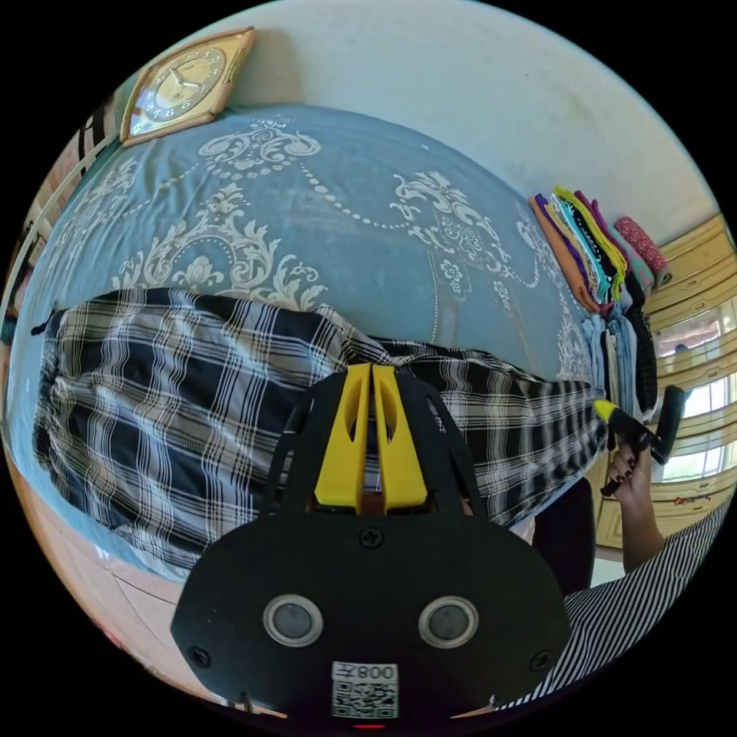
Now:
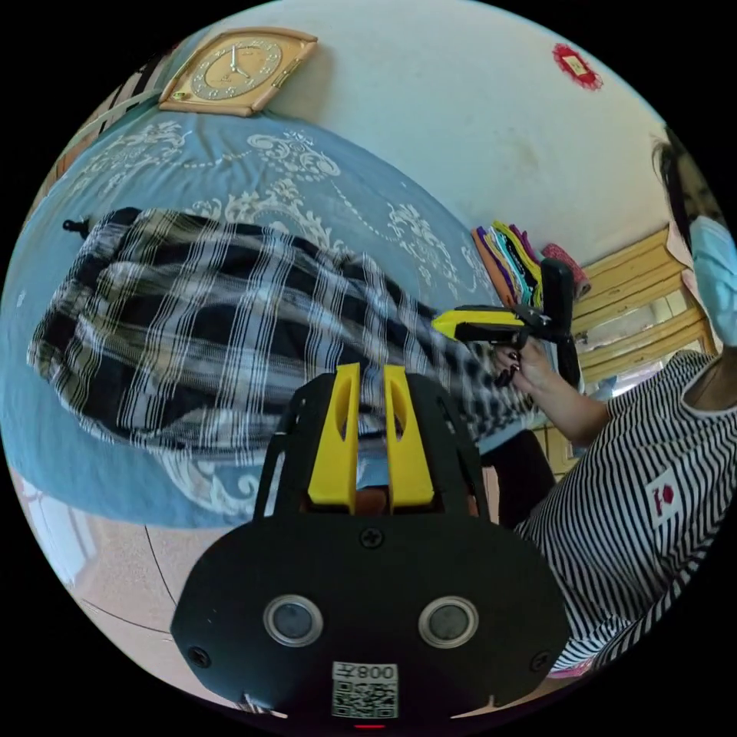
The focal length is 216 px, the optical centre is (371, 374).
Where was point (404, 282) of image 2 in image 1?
[407, 295]
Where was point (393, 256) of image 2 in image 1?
[392, 253]
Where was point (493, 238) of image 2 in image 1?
[557, 208]
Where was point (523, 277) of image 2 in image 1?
[598, 262]
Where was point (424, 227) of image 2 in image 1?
[456, 200]
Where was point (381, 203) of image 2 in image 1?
[384, 175]
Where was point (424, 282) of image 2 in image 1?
[448, 287]
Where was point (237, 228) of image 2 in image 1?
[147, 292]
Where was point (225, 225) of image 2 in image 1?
[137, 291]
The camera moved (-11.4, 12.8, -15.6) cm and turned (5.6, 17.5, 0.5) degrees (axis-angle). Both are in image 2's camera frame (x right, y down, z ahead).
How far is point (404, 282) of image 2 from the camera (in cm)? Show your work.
In image 1: (407, 295)
Lens distortion: small
Corrected for the turn = (407, 295) rotated by (-5.6, -17.5, -0.5) degrees = (340, 319)
Parallax in x = 340 - 404 = -64 px
Pixels from centre = 340 - 371 = -31 px
Depth = (focal length * move right - pixels from centre * move ahead) / parallax = (216 * (-11.4) - (-31) * (-15.6)) / (-64) = (-2462.4 - 483.6) / (-64) = -2946 / (-64) = 46.0 cm
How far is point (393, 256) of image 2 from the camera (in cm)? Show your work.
In image 1: (392, 253)
Lens distortion: too large to triangulate
Depth: about 46.4 cm
